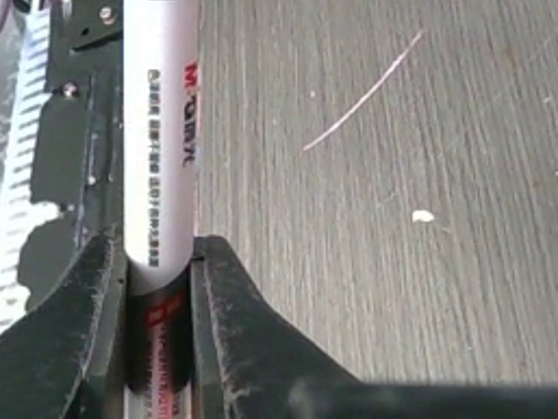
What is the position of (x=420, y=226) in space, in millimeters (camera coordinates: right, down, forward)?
(59, 7, 375)

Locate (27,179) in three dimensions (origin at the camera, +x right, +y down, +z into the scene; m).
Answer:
(-0.152, -0.018, 0.503)

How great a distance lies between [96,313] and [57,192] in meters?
0.398

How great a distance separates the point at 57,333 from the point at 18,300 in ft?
1.275

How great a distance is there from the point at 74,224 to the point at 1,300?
0.060 metres

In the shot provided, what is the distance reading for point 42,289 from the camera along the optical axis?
1.503ft

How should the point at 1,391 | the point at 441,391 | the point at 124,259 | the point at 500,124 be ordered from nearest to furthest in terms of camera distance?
the point at 441,391
the point at 1,391
the point at 124,259
the point at 500,124

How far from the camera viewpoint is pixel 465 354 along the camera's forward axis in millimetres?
343

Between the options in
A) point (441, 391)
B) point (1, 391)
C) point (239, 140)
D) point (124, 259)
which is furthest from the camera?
point (239, 140)

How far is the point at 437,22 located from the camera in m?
0.414

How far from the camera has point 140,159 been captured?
11.8cm

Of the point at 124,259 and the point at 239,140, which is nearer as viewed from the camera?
the point at 124,259

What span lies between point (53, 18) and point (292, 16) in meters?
0.187

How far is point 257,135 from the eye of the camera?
17.24 inches

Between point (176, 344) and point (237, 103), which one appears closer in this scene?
point (176, 344)

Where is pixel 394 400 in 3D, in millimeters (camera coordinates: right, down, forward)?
(4, 8, 35)

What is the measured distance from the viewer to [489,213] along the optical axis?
363mm

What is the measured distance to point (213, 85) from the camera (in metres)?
0.467

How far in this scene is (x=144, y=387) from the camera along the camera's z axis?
0.437 feet

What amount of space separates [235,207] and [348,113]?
71 mm

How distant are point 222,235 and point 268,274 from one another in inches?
1.41

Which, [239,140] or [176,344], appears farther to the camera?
[239,140]

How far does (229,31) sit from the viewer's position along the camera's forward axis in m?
0.478
